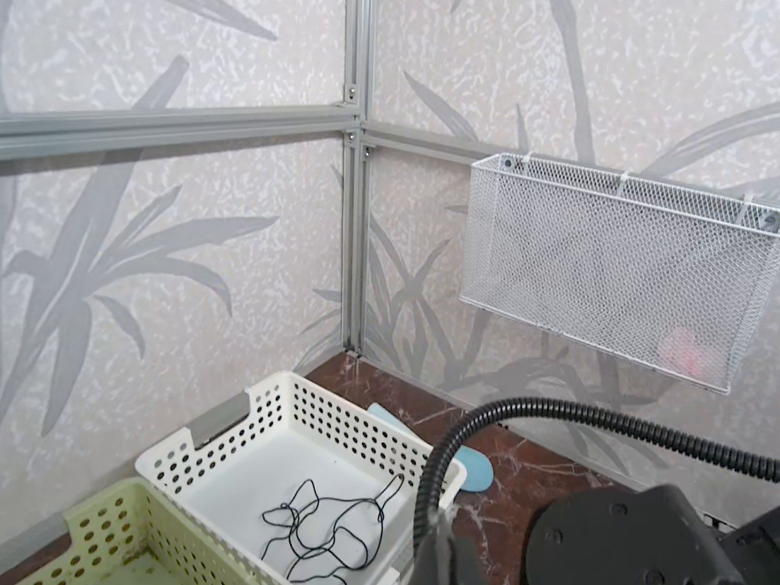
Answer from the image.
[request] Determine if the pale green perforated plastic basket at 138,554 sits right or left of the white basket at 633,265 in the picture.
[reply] Left
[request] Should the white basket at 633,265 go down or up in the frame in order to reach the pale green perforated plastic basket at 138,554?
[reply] Down
